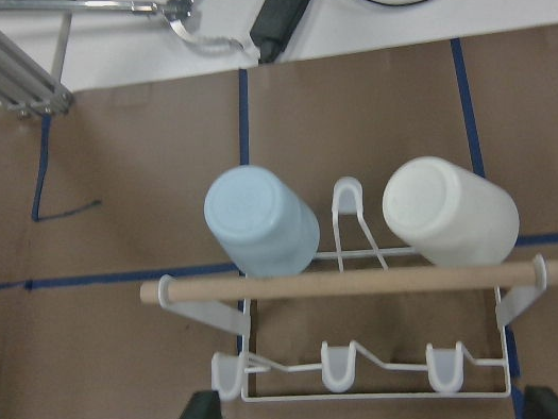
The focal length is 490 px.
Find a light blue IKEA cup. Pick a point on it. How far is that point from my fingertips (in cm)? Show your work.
Where the fingertips would meet: at (369, 400), depth ≈ 16.0 cm
Light blue IKEA cup: at (260, 222), depth ≈ 32.0 cm
Ahead = object depth - fingertip depth = 32.0 - 16.0 = 16.0 cm
Right of the fingertips ≈ -5.8 cm
Down from the fingertips ≈ -5.7 cm
Straight-line distance = sqrt(ahead^2 + right^2 + down^2) = sqrt(16.0^2 + (-5.8)^2 + (-5.7)^2) = 17.9 cm
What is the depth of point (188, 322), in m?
0.476
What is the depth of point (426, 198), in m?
0.315
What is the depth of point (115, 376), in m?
0.471
